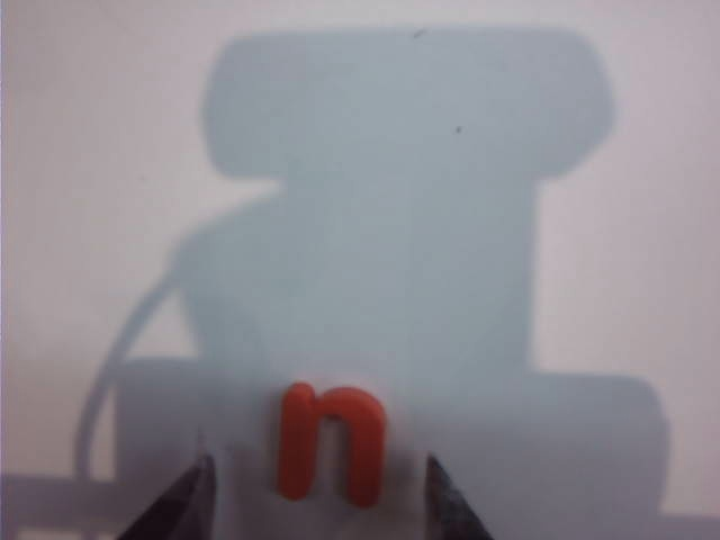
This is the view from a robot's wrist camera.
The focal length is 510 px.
Find the depth of the spot at 398,225.
~4.2 in.
How far is the spot at 424,79 from where the picture was taken?
~4.0 in.
Camera distance of the spot at 579,516?
~4.2 in.
Is it more than 2 in from the camera to the spot at 456,500?
Yes.
How far away from the viewer does the spot at 662,160 sit?
~3.9 in.
Is distance camera to the spot at 290,78 smaller than 7 in?
Yes.
How far is the spot at 203,134 from where the picture was taken?
~4.2 in.
